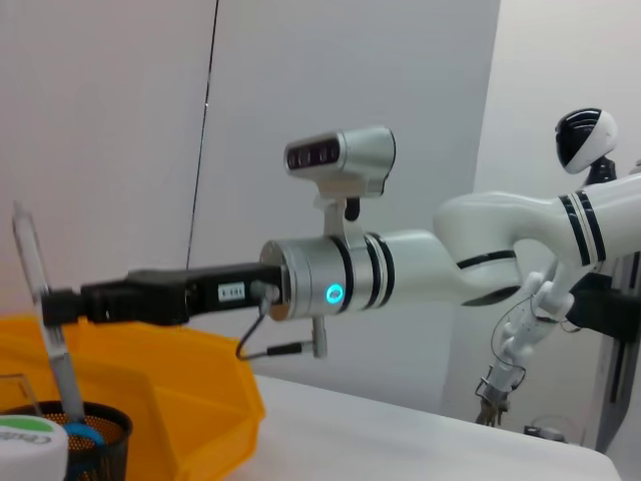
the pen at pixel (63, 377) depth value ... 15.8 inches
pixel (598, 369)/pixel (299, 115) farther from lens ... pixel (598, 369)
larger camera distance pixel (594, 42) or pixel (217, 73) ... pixel (594, 42)
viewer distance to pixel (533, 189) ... 90.3 inches
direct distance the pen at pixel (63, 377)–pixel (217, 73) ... 23.8 inches
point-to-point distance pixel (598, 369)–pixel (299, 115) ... 67.7 inches
